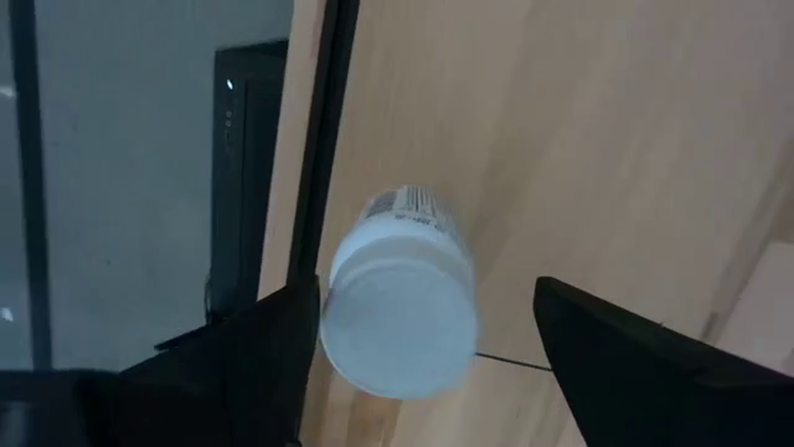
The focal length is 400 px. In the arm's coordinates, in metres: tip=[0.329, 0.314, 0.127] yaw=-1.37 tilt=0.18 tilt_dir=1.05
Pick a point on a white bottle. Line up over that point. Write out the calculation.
White bottle: at (400, 294)
Going straight down, the gripper lands at: (436, 297)
Offset right in the picture ≈ -0.009 m
Offset up in the picture ≈ 0.002 m
Picture right, in the arm's axes = (cos(yaw), sin(yaw)) = (cos(-1.37), sin(-1.37)) = (0.199, -0.980)
Picture up, in the arm's axes = (-sin(yaw), cos(yaw)) = (0.980, 0.199)
Move = offset right · picture right + offset up · picture up = -0.009 · (0.199, -0.980) + 0.002 · (0.980, 0.199) = (0.000, 0.009) m
Goal = tip + move = (0.329, 0.314) + (0.000, 0.009) = (0.329, 0.323) m
Length of the move = √(0.000² + 0.009²) = 0.009 m
Lined up already (within 0.02 m)? 0.009 < 0.02, so yes
